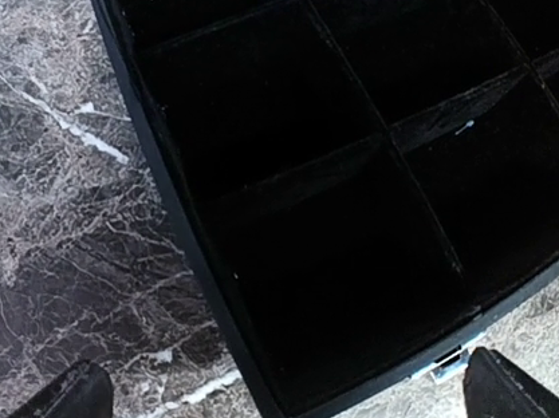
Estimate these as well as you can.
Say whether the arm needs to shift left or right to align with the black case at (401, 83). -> right
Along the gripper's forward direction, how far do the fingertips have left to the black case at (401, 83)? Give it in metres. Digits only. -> 0.16
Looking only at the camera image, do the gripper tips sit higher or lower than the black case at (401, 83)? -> lower
